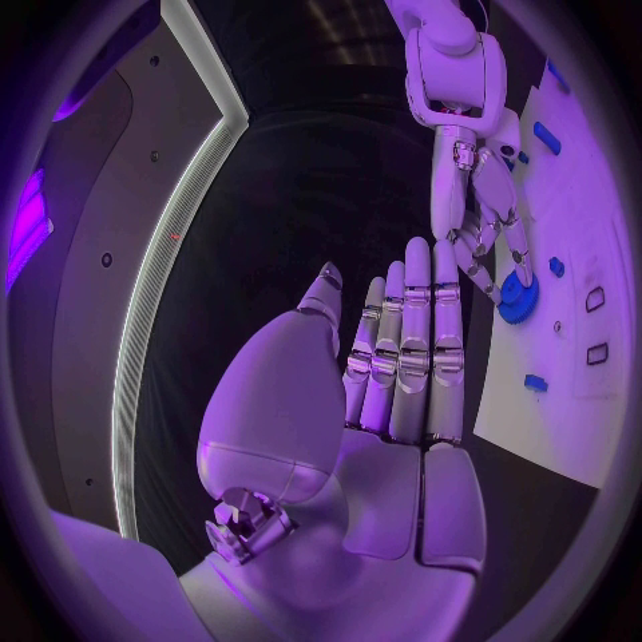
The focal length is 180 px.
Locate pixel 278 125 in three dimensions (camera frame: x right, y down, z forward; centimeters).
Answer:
(-32.8, -115.0, 101.3)

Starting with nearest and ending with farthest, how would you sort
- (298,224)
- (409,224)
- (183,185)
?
(409,224) → (298,224) → (183,185)

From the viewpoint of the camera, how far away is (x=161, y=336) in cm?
89.3

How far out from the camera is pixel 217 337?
74.3cm

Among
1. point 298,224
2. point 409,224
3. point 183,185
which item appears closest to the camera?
point 409,224

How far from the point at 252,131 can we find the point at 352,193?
3.765ft

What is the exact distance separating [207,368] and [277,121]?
4.722 feet

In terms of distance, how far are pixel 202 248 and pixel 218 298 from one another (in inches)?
14.63

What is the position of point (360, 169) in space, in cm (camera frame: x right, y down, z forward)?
(17.0, -56.2, 72.2)

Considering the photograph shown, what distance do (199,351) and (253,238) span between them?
50.9 cm

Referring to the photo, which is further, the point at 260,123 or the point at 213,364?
the point at 260,123

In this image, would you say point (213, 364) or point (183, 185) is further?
point (183, 185)

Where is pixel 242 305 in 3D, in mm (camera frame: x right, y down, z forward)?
(-347, -53, 736)

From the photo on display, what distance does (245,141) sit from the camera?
1.101 metres

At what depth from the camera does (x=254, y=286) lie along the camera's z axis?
0.739m

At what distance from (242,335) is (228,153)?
51.16 inches

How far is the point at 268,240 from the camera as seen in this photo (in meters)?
0.774

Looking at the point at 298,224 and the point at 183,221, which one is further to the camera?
the point at 183,221

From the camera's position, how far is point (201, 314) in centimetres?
80.5

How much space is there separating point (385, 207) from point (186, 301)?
108.8 cm

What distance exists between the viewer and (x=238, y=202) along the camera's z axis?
0.907m

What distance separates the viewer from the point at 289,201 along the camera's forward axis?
791 millimetres

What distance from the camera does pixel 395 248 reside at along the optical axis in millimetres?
606
